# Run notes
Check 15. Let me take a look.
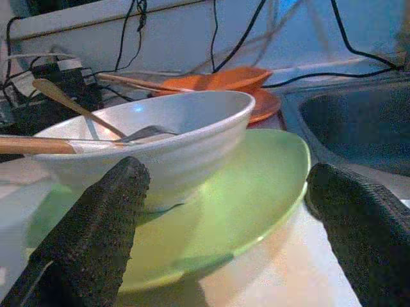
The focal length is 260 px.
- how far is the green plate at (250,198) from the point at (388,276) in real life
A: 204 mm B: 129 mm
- B: 129 mm
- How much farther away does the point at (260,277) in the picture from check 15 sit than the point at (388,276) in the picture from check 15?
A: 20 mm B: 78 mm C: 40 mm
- B: 78 mm
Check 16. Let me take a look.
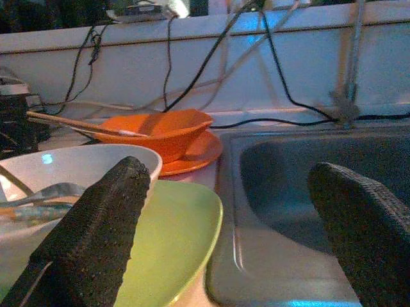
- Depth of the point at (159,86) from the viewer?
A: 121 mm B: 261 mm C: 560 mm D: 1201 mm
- C: 560 mm
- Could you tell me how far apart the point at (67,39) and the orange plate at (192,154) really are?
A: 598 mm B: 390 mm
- B: 390 mm
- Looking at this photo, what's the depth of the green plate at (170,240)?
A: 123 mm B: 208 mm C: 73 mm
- B: 208 mm
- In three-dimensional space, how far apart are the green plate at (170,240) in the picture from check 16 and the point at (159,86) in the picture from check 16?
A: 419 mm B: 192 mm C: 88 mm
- A: 419 mm
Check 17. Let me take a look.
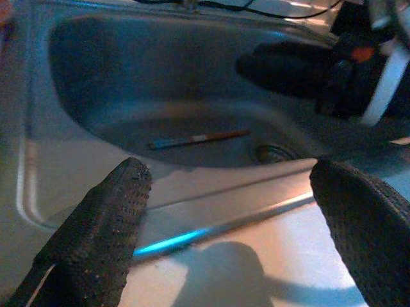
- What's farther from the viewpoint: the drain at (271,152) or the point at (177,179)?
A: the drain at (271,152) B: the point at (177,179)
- A: the drain at (271,152)
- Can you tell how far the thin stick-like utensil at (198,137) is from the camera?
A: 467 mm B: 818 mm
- A: 467 mm
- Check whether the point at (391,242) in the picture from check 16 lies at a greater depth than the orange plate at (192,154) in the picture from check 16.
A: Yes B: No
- B: No
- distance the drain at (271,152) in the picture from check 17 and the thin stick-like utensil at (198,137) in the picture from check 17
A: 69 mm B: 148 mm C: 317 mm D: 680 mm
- B: 148 mm
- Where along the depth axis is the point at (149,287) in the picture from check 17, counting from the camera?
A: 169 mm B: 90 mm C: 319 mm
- B: 90 mm
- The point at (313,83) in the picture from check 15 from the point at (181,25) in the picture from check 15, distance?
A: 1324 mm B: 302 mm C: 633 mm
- B: 302 mm
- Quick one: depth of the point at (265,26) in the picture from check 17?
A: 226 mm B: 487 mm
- B: 487 mm
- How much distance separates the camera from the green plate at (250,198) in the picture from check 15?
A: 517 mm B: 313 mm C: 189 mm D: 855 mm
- C: 189 mm
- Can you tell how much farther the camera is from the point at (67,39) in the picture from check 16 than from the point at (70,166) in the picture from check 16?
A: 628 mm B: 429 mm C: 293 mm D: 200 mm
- C: 293 mm
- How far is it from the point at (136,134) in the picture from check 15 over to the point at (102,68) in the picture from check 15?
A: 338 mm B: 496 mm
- B: 496 mm
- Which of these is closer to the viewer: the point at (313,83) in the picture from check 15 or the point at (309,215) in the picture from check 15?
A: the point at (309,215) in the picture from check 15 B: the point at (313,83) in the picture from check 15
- A: the point at (309,215) in the picture from check 15
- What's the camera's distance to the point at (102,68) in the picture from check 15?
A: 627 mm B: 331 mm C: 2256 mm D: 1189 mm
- A: 627 mm
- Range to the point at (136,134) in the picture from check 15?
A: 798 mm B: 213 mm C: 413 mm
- B: 213 mm
